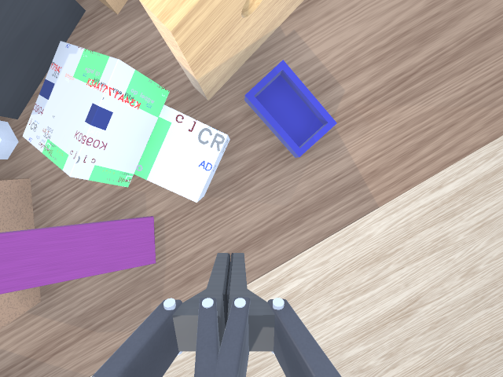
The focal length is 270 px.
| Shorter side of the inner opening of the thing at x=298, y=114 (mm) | 38 |
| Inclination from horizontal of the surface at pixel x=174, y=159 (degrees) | 0 |
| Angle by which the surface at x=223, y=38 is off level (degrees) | 90 |
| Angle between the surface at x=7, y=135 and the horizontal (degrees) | 90 |
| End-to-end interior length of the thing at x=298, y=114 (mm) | 69 |
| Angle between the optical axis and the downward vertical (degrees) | 6 |
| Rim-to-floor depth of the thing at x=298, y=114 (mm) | 16 |
